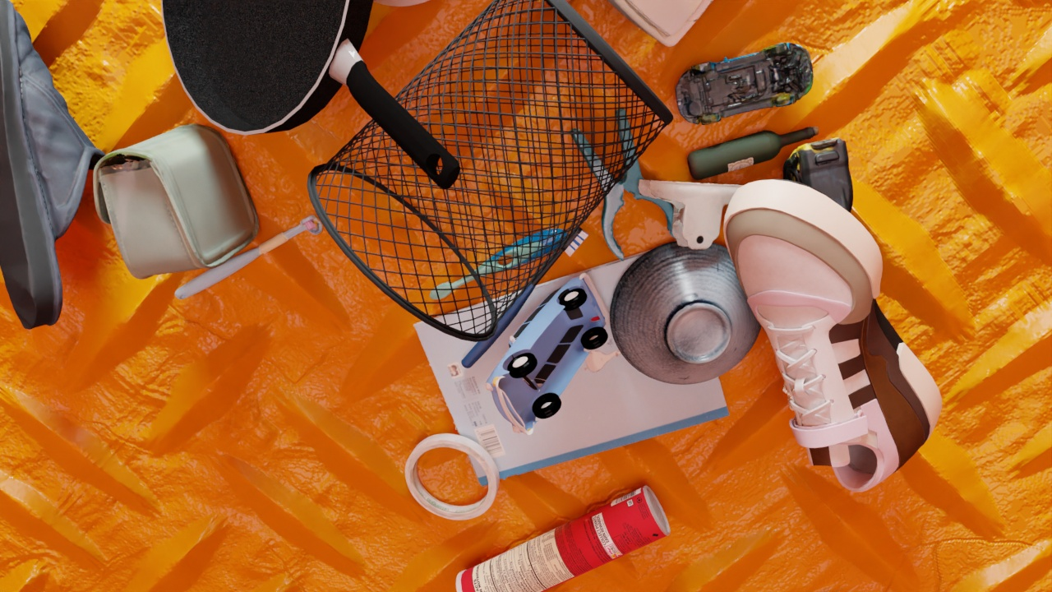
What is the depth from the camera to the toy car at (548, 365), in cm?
62.4
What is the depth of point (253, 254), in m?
0.671
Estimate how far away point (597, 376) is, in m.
0.699
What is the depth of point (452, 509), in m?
0.730
